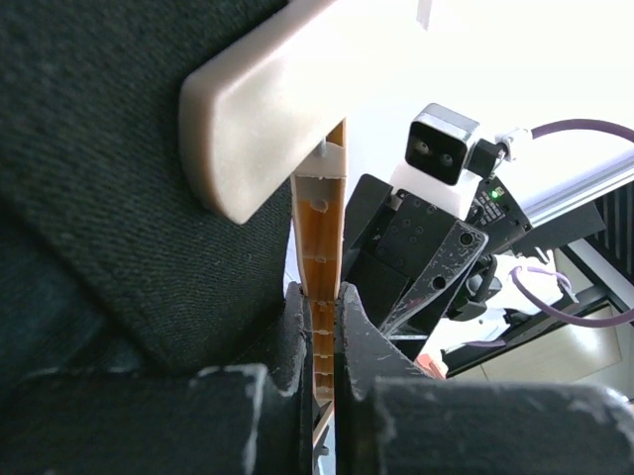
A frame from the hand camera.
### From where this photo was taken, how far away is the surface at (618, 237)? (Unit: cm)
314.0 cm

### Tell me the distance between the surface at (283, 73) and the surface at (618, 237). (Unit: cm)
382.3 cm

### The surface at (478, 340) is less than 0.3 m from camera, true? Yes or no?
no

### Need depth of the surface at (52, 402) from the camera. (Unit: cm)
3.3 cm

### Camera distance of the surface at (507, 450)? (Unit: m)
0.035 m

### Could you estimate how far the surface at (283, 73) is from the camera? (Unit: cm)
6.7 cm

